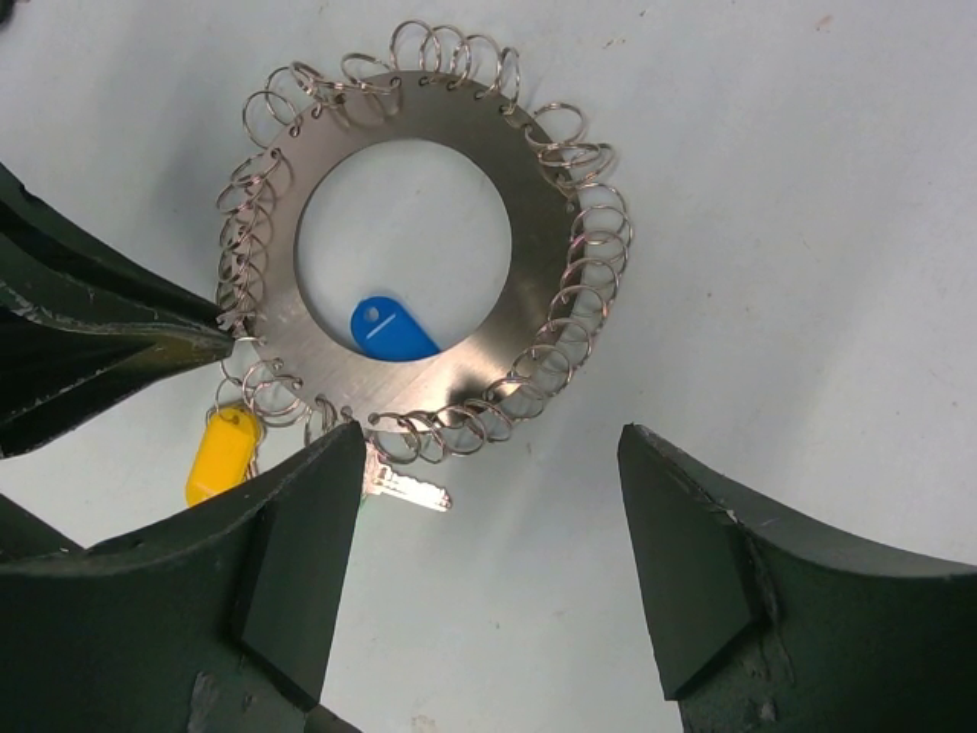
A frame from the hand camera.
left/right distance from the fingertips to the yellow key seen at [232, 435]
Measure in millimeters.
left 103
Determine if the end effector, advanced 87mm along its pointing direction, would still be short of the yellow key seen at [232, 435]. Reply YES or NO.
NO.
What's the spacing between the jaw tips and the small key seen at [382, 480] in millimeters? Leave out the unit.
101
